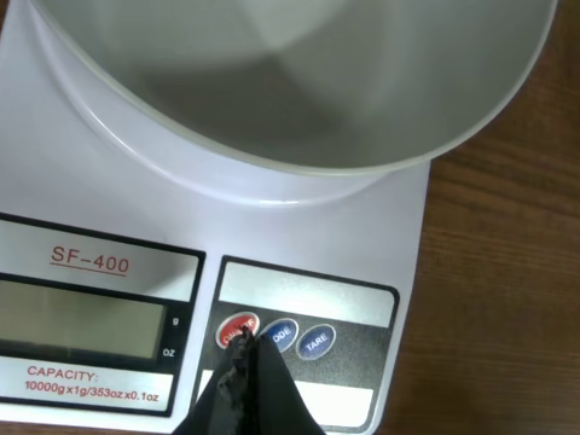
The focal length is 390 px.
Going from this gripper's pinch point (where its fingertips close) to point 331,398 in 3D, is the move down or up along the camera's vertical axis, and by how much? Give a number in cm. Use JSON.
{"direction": "down", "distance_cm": 3.2}

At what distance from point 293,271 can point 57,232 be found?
0.250ft

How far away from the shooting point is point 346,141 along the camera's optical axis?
0.114 meters

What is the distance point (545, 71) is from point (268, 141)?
178mm

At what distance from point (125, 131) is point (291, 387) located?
0.084 metres

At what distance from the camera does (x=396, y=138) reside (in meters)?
0.100

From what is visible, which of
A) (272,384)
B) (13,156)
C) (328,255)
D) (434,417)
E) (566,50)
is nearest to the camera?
(272,384)

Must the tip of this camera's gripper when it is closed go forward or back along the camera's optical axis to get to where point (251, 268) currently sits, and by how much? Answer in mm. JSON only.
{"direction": "forward", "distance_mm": 37}

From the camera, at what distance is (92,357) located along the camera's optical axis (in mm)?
118

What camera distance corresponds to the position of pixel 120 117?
107mm

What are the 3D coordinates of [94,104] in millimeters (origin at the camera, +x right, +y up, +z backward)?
(-55, 32, -107)

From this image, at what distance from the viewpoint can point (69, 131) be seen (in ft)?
0.372

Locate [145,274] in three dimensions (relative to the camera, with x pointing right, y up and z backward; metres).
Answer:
(-0.046, -0.018, -0.121)

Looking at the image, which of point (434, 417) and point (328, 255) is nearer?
point (328, 255)

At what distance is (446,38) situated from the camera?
4.41 inches

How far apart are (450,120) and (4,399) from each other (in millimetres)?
146

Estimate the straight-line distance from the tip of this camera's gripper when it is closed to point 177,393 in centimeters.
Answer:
5.0

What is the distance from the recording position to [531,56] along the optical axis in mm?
88

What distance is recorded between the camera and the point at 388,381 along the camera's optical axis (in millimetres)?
150

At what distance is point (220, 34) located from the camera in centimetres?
11.4

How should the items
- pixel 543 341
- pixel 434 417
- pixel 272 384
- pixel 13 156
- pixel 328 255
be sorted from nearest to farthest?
pixel 272 384
pixel 13 156
pixel 328 255
pixel 434 417
pixel 543 341

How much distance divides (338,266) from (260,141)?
55 millimetres

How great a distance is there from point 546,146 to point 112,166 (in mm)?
207

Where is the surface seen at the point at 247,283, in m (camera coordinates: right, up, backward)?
(-0.015, -0.022, -0.132)

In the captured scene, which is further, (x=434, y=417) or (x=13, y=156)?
(x=434, y=417)

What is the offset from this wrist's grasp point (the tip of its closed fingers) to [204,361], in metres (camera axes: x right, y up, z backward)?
(-0.020, -0.014, -0.034)

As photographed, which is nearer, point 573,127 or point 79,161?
point 79,161
